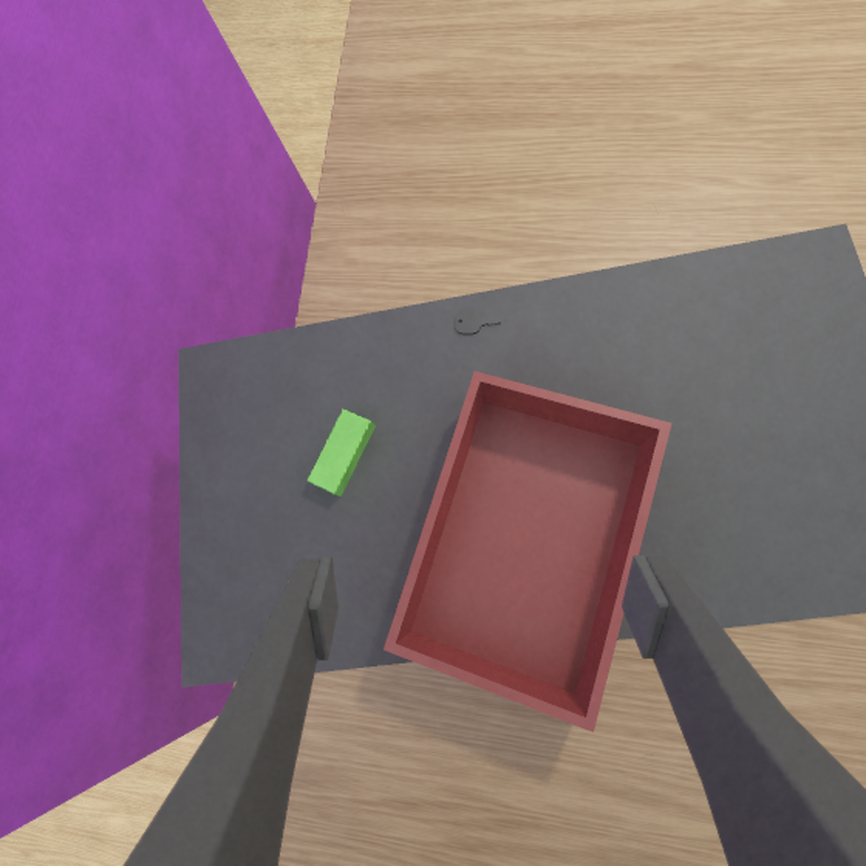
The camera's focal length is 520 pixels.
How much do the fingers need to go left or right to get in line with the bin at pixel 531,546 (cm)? right: 7.6 cm
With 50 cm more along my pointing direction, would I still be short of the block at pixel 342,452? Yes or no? no
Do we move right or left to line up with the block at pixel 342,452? left
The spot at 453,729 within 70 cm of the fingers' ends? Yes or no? yes
